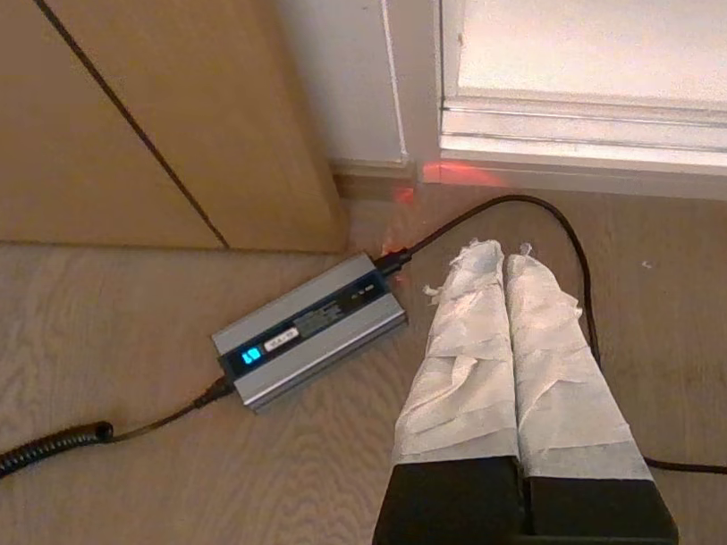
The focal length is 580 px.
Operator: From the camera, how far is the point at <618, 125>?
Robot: 76.5 centimetres
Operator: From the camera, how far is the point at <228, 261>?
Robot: 83.5 centimetres
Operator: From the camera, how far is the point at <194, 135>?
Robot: 59.0 centimetres
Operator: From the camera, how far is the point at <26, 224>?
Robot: 81.1 centimetres
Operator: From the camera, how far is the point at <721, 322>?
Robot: 70.2 centimetres
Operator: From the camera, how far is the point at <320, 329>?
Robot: 71.6 centimetres
